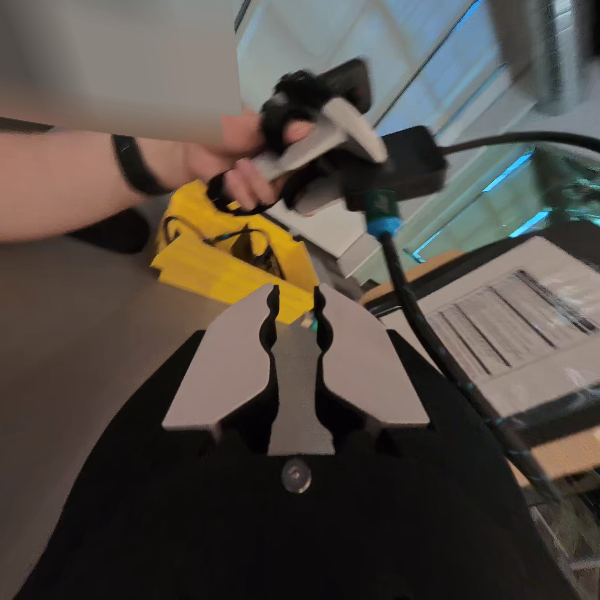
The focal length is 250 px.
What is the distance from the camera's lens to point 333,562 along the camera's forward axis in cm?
4.0

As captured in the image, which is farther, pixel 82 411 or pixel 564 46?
pixel 564 46

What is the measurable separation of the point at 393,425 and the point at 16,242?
431 mm

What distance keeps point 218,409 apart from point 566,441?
1.352 ft

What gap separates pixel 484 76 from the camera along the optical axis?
2.717m

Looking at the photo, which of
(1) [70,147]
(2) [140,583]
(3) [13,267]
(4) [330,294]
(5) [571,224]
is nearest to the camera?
(2) [140,583]

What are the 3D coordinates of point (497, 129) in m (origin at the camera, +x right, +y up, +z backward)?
(2.133, 1.839, -2.721)

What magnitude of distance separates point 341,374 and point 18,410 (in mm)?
285

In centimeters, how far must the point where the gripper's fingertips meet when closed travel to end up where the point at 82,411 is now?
24.5

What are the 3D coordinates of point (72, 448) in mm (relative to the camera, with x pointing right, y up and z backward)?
(-193, -126, -214)

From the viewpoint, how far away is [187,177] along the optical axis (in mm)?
239

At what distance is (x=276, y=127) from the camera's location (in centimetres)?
18.8

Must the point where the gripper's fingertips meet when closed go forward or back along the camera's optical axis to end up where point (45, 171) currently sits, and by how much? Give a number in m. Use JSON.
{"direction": "forward", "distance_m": 0.085}

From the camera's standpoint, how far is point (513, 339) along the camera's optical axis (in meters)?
0.356

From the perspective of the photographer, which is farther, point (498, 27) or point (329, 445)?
point (498, 27)

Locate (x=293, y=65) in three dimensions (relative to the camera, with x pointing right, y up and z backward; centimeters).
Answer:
(-5.8, 213.1, -229.0)

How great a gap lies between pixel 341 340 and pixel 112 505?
70 millimetres

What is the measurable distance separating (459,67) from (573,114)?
1.157m

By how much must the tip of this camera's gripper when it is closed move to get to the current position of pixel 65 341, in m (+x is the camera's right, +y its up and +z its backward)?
(-0.241, -0.050, -0.115)

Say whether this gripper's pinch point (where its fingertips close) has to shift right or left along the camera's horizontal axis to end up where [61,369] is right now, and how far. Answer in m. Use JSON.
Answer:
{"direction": "left", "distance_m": 0.228}

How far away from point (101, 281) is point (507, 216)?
18.570 ft

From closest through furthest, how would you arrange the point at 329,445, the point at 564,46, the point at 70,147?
the point at 70,147
the point at 329,445
the point at 564,46

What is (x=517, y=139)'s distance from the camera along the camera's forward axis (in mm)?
201

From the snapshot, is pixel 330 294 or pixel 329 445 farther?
pixel 329 445

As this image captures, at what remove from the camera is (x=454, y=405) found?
6.8 cm

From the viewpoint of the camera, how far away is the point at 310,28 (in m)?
2.151

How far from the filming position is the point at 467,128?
298.2 cm
